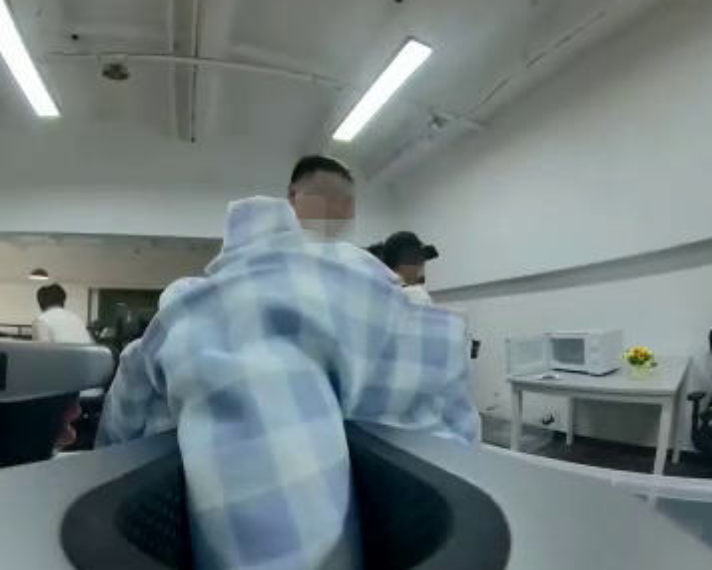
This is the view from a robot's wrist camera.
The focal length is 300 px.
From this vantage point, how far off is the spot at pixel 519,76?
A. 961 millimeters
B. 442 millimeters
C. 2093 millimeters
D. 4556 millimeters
C
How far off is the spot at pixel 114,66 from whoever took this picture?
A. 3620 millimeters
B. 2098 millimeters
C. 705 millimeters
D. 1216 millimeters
D
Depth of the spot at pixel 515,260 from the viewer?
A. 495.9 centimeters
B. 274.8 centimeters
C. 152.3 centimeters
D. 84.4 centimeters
B
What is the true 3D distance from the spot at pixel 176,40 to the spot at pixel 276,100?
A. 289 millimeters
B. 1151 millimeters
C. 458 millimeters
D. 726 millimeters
B
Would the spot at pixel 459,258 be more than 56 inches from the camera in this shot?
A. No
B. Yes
B
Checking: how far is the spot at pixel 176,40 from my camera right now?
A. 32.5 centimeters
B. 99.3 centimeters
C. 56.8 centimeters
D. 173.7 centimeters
D
